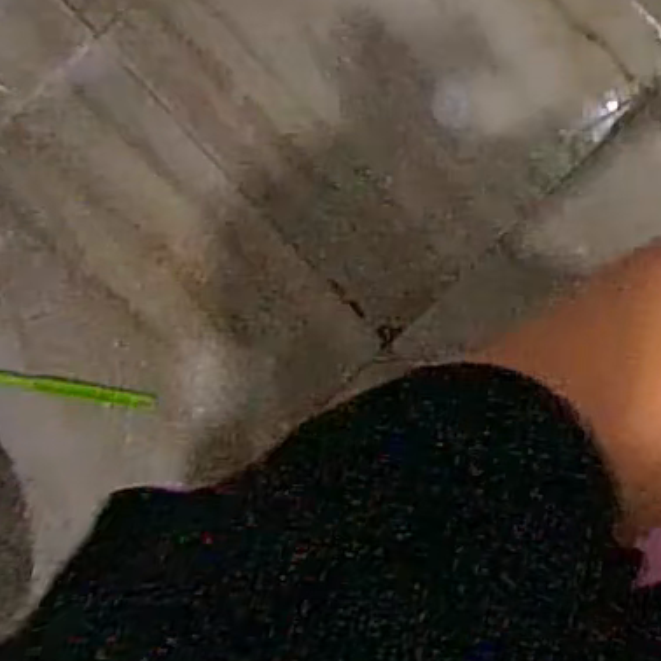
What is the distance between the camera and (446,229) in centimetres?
126.5

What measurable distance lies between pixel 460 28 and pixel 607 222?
305 mm

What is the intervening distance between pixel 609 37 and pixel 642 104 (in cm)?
9.4

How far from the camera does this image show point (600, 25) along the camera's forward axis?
1.184m

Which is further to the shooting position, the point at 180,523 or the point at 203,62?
the point at 203,62

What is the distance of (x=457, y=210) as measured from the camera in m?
1.260

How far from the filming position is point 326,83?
125.1cm

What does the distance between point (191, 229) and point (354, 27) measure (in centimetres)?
32.5

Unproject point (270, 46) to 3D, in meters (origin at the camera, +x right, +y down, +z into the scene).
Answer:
(-0.073, -0.348, 1.214)

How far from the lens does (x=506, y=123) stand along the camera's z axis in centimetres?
125.1

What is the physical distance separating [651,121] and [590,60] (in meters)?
0.115

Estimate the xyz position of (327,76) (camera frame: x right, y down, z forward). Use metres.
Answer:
(-0.003, -0.321, 1.248)

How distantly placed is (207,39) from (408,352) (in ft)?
1.458

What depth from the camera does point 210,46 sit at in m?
1.193

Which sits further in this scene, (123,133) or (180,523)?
(123,133)

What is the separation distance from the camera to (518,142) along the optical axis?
4.120 ft

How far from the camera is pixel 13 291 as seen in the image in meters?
1.249

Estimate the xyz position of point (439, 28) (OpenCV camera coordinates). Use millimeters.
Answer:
(137, -379, 1234)

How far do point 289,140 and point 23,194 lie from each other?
0.330 metres

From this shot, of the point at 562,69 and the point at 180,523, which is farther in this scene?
the point at 562,69

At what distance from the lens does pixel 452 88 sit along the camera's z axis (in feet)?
4.096
